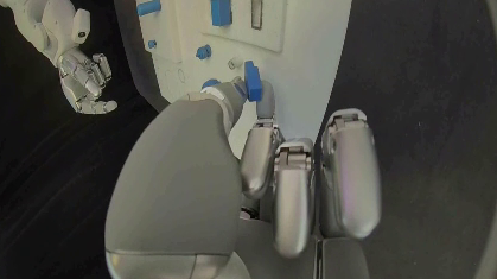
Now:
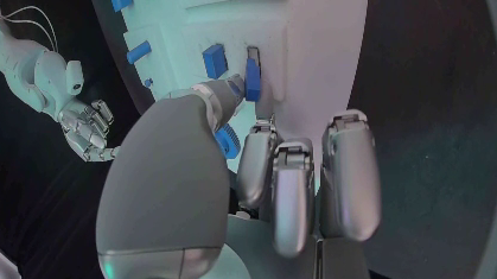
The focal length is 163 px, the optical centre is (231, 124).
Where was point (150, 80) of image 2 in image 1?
[153, 41]
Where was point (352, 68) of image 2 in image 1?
[344, 20]
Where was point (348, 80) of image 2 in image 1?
[340, 31]
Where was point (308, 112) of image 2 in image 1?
[303, 66]
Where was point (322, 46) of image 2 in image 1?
[317, 0]
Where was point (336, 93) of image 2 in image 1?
[329, 45]
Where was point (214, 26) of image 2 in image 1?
out of view
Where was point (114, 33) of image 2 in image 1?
out of view
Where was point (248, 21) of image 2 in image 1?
out of view
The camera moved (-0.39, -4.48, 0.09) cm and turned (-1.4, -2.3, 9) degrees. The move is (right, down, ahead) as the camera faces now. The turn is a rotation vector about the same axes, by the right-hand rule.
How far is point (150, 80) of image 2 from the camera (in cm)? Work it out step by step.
Match in image 1: (153, 41)
Lens distortion: too large to triangulate
Depth by eye ≈ 27.6 cm
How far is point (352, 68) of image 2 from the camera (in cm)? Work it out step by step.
Match in image 1: (344, 20)
Lens distortion: too large to triangulate
Depth by eye ≈ 8.5 cm
